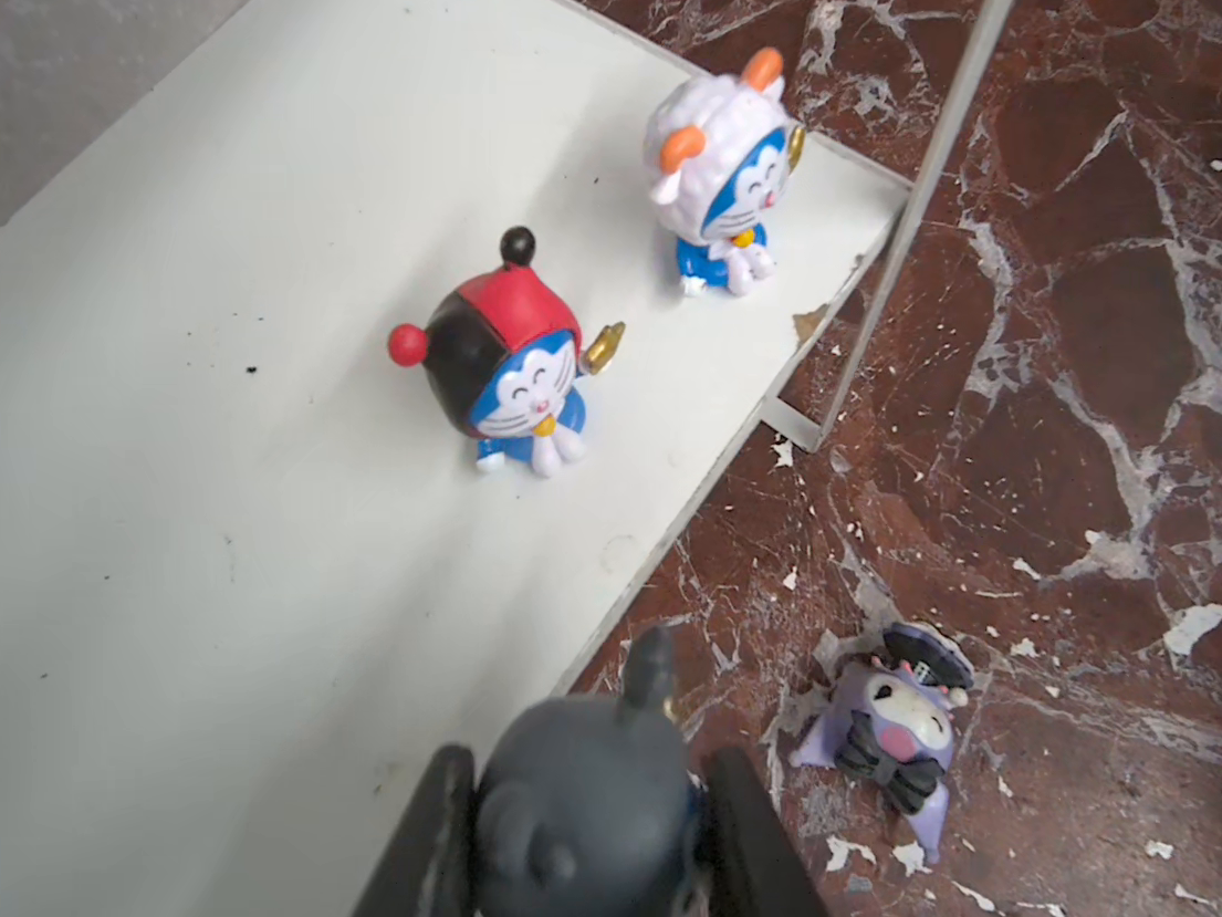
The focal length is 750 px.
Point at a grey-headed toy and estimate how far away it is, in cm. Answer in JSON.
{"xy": [576, 853], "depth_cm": 7.8}
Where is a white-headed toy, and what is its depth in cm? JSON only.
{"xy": [720, 176], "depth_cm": 13.7}
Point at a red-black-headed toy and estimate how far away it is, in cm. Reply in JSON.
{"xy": [518, 383], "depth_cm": 12.9}
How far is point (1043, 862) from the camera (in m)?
0.256
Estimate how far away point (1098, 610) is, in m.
0.283
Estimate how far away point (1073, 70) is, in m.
0.378
